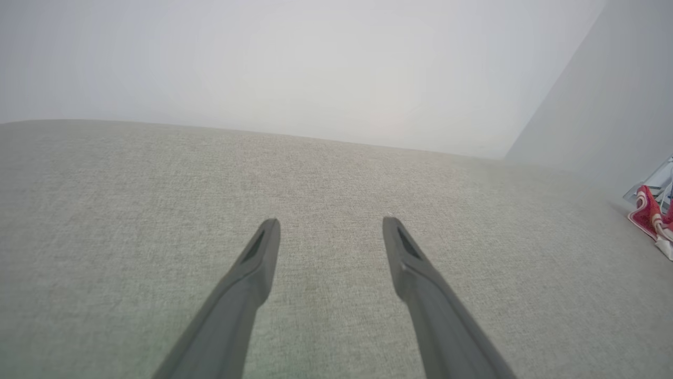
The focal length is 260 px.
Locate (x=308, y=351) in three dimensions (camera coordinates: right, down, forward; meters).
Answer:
(-0.016, 0.093, 0.148)

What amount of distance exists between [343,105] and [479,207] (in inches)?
13.12

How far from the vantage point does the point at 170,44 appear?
38.2cm

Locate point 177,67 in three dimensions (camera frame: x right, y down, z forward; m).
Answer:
(-0.258, -0.197, 0.404)

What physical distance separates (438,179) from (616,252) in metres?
0.21

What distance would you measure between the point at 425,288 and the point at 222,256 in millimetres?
153

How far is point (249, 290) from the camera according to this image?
0.244 feet

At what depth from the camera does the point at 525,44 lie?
532 millimetres

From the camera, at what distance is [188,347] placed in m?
0.06

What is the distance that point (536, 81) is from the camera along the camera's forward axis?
0.60 metres

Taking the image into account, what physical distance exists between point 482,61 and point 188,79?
57.5cm

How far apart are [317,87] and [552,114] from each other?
624mm

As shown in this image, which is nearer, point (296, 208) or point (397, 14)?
point (296, 208)

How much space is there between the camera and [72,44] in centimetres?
34.8

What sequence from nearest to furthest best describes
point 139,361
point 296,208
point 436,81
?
point 139,361, point 296,208, point 436,81

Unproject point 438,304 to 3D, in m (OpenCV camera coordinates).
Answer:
(0.026, 0.030, 0.067)

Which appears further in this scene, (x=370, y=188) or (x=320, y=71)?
(x=320, y=71)

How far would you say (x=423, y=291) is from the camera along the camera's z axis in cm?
7.2

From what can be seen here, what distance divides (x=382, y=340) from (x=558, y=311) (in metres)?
0.15

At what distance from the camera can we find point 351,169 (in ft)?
0.97

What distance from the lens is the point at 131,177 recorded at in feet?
0.74

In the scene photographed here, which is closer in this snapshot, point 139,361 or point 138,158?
point 139,361

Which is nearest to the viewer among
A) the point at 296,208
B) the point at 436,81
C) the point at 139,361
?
the point at 139,361
